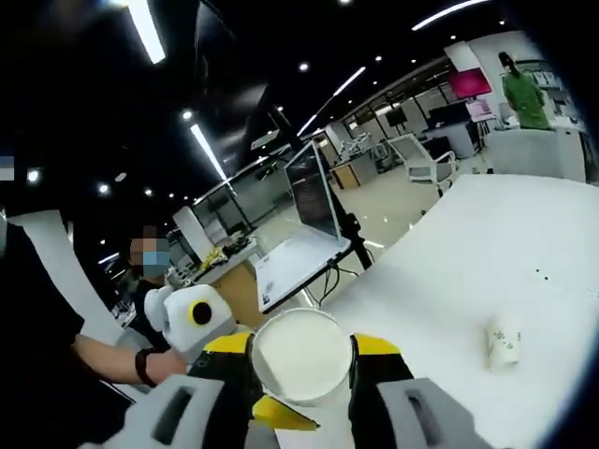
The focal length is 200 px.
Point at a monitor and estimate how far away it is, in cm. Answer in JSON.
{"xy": [304, 170], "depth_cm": 50.2}
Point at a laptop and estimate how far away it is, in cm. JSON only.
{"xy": [298, 257], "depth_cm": 55.8}
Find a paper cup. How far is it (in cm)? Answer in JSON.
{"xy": [302, 353], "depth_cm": 8.9}
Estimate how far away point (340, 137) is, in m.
5.331
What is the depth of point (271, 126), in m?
4.440
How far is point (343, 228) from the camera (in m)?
0.605
